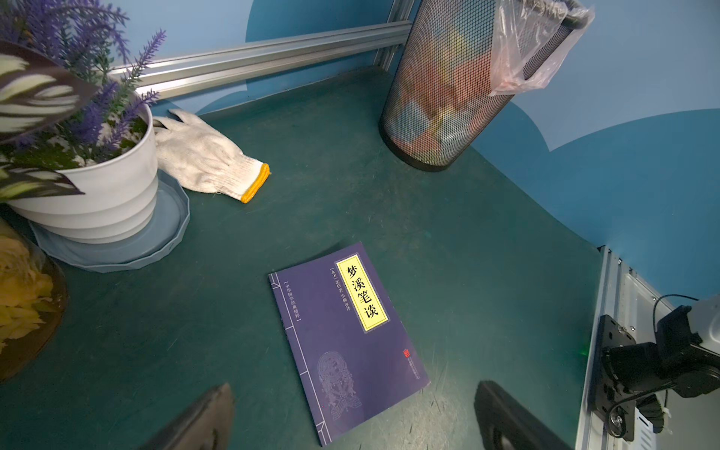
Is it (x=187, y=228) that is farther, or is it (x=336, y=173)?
(x=336, y=173)

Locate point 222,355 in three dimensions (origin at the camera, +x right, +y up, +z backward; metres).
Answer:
(-0.136, -0.117, -0.256)

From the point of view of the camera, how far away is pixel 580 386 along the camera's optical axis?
0.384 metres

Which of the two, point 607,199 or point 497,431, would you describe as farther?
point 607,199

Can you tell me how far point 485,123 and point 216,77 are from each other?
426 mm

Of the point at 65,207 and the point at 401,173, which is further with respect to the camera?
the point at 401,173

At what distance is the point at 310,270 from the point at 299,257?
0.022 metres

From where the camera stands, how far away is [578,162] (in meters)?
0.530

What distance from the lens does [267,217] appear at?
34.0 centimetres

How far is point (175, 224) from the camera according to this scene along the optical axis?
29.4cm

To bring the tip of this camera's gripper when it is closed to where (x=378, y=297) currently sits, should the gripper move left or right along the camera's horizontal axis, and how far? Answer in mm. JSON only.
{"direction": "right", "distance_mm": 30}

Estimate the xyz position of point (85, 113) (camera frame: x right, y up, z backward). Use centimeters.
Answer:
(-18.7, 7.7, -17.3)

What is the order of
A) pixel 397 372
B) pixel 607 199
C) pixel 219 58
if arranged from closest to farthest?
pixel 397 372, pixel 219 58, pixel 607 199

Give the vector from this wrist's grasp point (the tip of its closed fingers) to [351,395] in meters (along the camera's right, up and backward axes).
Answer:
(-0.005, -0.115, -0.177)

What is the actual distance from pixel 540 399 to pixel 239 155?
0.530m

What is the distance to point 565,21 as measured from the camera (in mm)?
301

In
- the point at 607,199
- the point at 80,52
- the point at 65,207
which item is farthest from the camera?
the point at 607,199

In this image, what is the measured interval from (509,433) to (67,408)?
12.74 inches

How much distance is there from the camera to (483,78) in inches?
14.33

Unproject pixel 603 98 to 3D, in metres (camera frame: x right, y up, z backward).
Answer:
(0.461, 0.234, -0.469)

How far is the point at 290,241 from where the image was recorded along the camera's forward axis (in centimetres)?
33.5

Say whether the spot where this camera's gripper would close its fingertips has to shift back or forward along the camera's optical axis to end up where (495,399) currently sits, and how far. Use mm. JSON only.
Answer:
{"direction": "back", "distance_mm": 19}

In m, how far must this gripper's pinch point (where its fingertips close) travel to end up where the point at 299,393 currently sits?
0.207

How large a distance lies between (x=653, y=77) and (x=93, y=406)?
847 mm

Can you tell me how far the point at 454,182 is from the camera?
0.514m

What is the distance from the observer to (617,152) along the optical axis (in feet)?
1.607

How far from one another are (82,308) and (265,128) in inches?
12.03
